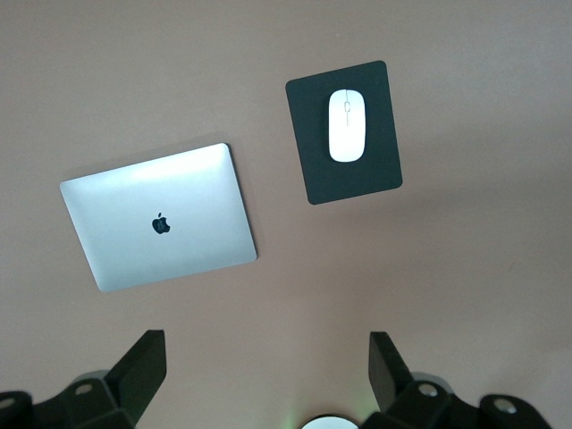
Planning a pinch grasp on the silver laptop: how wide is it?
21.1 centimetres
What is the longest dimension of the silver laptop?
30.3 centimetres
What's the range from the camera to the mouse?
54.4 centimetres
